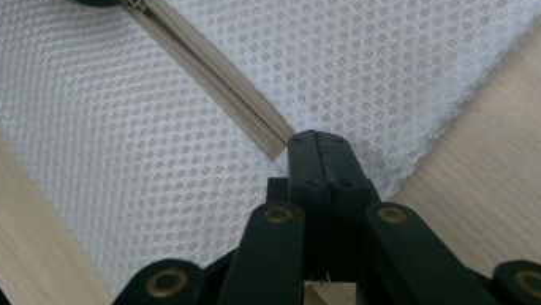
**Question:** Which of the spot at <393, 49> and the spot at <57, 259> is at the front, depth-wise?
Options: the spot at <57, 259> | the spot at <393, 49>
**Answer:** the spot at <393, 49>

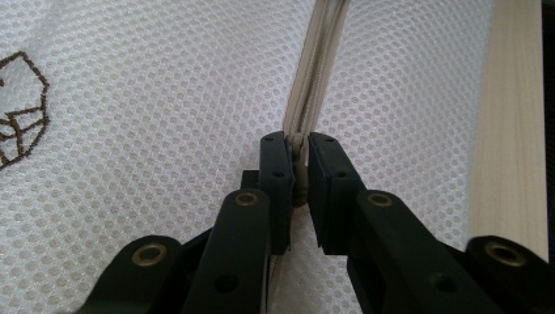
**Question:** Which of the spot at <182, 62> and the spot at <433, 43> is at the front, depth-wise?
Options: the spot at <433, 43> | the spot at <182, 62>
**Answer:** the spot at <182, 62>

